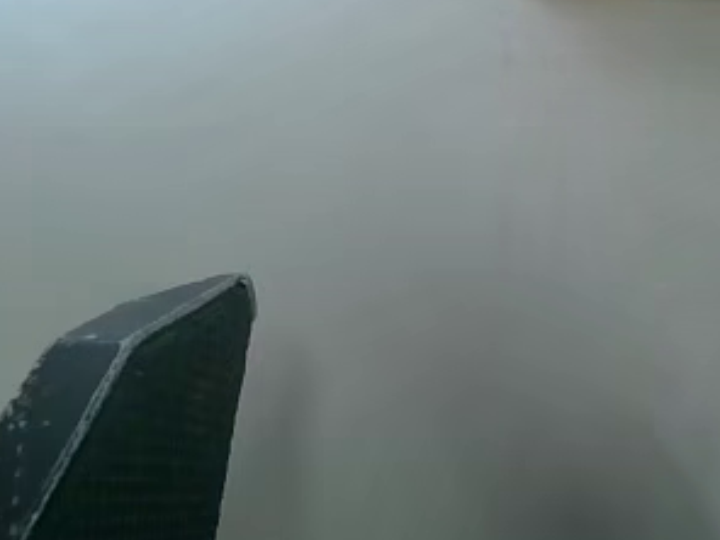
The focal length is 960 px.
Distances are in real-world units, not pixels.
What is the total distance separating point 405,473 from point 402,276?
29mm

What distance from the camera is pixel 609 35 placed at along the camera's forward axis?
0.500ft

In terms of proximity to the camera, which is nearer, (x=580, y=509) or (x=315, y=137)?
(x=580, y=509)

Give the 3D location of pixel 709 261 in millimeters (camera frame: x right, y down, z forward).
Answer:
(45, -1, 120)

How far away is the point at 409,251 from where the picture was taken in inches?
5.13

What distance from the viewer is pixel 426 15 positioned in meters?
0.165

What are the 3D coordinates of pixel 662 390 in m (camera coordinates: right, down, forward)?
(0.036, 0.014, 0.110)

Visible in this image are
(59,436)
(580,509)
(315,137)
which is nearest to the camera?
(59,436)

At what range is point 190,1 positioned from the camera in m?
0.181

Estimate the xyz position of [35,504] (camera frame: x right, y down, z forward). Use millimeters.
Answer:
(-20, 15, 65)

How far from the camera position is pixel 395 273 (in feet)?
0.420

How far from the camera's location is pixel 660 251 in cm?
12.3

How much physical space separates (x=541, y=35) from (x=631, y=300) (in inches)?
2.23

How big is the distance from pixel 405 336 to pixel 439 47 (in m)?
0.059

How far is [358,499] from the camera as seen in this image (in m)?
0.108

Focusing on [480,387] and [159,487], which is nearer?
[159,487]

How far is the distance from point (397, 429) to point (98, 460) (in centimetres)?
4.9

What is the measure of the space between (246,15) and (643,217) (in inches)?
3.33

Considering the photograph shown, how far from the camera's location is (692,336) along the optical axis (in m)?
0.114

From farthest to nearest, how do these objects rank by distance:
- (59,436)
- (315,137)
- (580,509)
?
1. (315,137)
2. (580,509)
3. (59,436)

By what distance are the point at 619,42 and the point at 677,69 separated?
1.1 cm

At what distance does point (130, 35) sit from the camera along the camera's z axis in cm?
17.7
